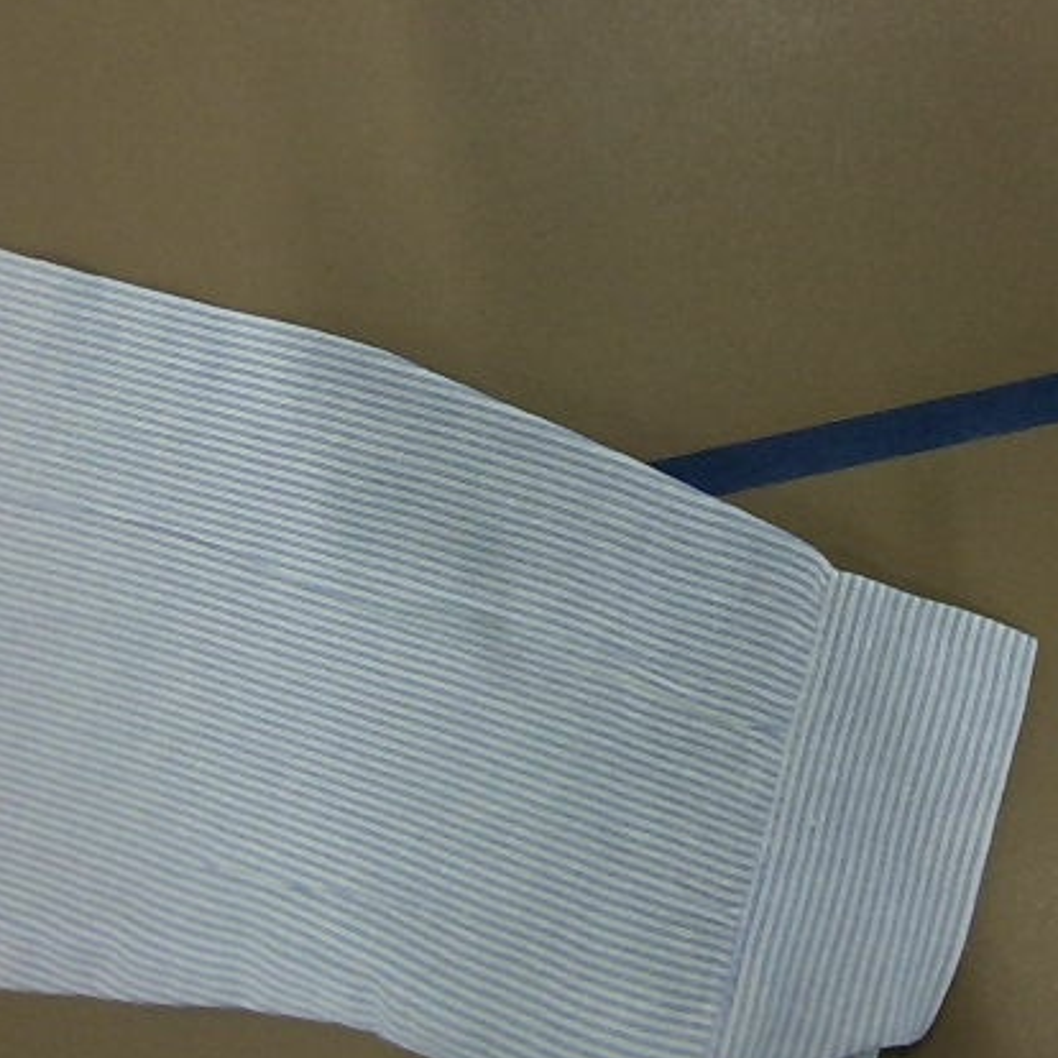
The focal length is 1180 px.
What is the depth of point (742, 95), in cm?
24.4
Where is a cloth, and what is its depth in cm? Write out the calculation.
Pixel: (313, 686)
Edge pixels: (310, 1015), (467, 390)
Size in the image = √((467 − 310)² + (1015 − 390)²) = 644 px
Actual size ≈ 13.6 cm
Depth = focal length × actual size / size in the image = 1180 × 13.6 / 644 = 24.9 cm
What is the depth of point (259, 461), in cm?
25.2
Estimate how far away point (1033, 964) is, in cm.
23.9
